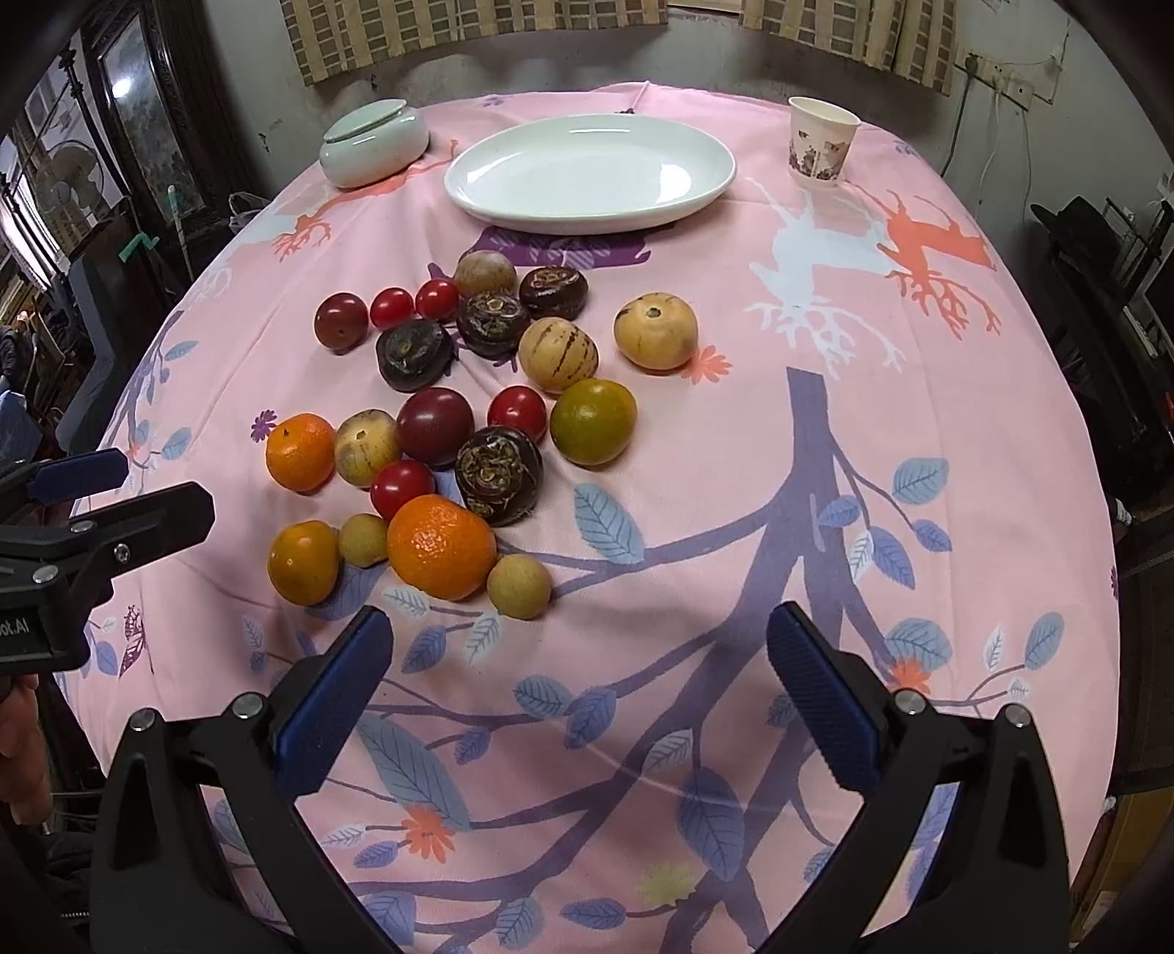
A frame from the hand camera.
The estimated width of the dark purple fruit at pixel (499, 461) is 3.9 centimeters.
